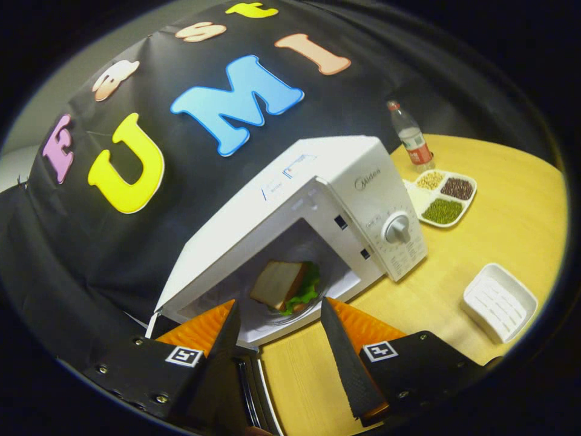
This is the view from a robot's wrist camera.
### Ranking the microwave @ (311, 200) and pixel (428, 169) by distance from the camera, which comes out farther?
pixel (428, 169)

### How do pixel (140, 123) and pixel (262, 215) compare, which is closer to the camera?
pixel (262, 215)

### Distance of pixel (137, 203) from the lens (centimeters)? Leave out the unit.
47.9

### Am I right that pixel (421, 292) is closer to the camera than pixel (166, 273), or not? True or false?
true

### How far into the scene is pixel (310, 238), counting from the camera (centimeters)? Leave out the unit.
45.4

### Not the pixel distance, the real one: how far is pixel (428, 169) from the microwave @ (311, 200) (centimeters)? Leave out the unit.
40.4

